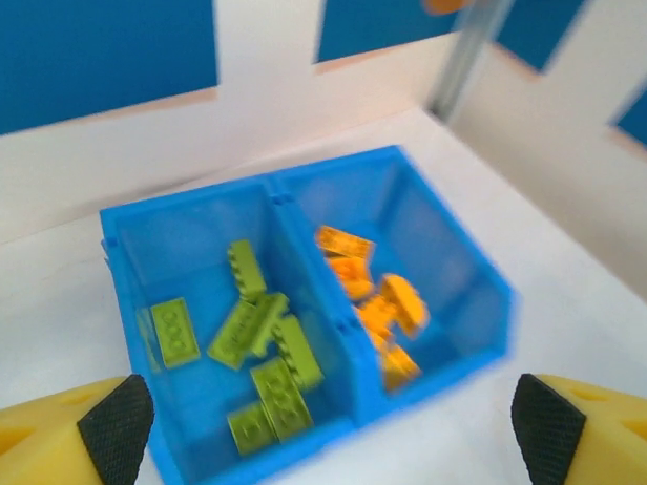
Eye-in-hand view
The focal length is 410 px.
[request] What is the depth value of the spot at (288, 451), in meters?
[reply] 0.31 meters
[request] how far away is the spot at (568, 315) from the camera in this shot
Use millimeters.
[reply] 488 millimeters
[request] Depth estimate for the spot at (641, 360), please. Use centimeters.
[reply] 46 centimeters
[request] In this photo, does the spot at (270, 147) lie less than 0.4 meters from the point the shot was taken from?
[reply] nope
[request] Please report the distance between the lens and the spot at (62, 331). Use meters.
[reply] 0.39 meters
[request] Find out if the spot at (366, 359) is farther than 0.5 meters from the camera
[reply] nope
